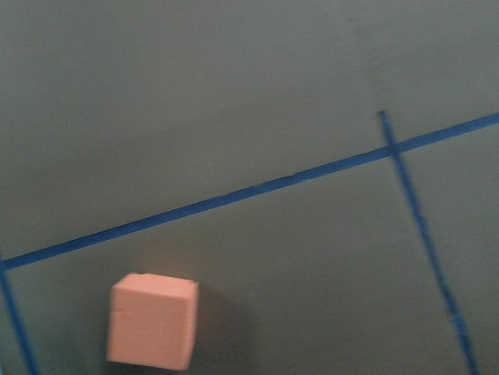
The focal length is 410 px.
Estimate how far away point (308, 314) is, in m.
0.381
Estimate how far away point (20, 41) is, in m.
0.395
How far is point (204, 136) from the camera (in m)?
0.387
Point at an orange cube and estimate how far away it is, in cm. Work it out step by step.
Position in the image: (152, 317)
Opposite edges: (110, 317), (195, 324)
Span in the image = √((195 - 110)² + (324 - 317)²) = 85 px
Actual span ≈ 6.8 cm
Depth = focal length × actual span / span in the image = 410 × 6.8 / 85 = 32.8 cm
